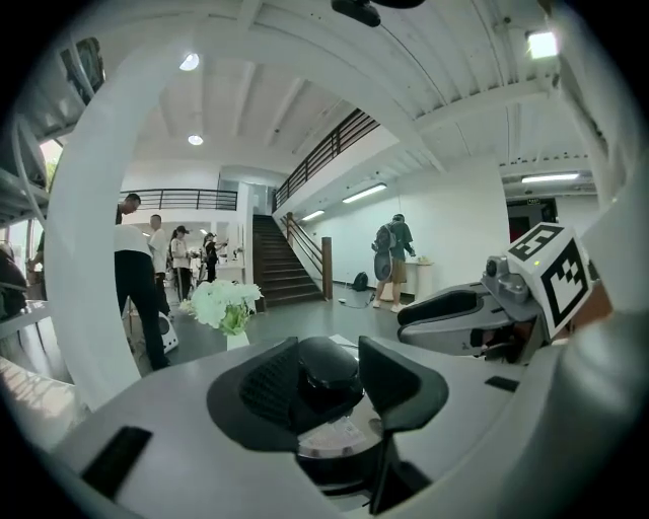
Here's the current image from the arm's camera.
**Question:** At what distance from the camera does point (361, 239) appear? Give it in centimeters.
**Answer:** 389cm

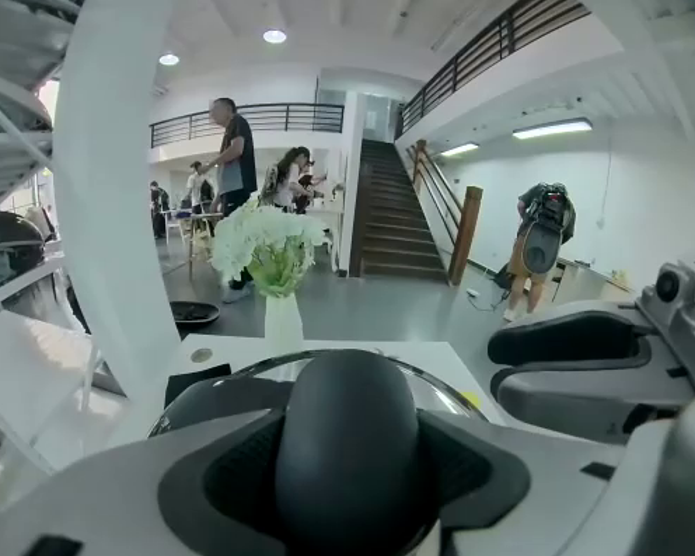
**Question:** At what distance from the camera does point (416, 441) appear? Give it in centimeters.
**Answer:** 8cm

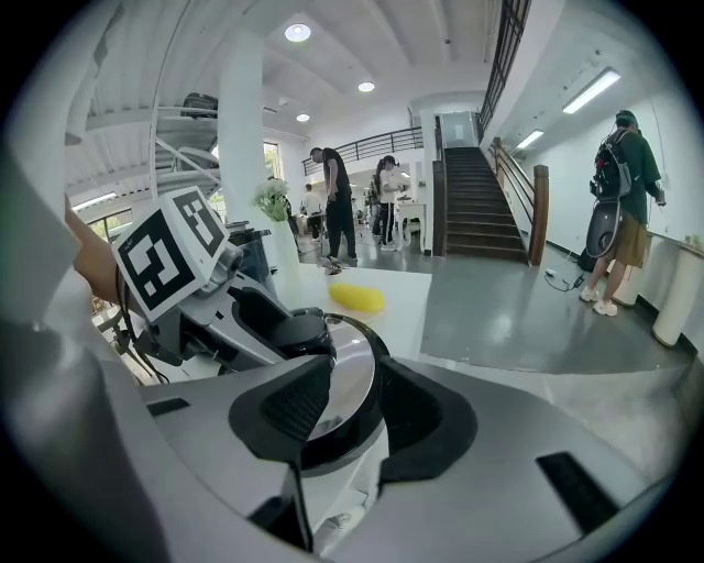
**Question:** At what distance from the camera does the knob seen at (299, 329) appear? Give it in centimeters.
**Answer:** 18cm

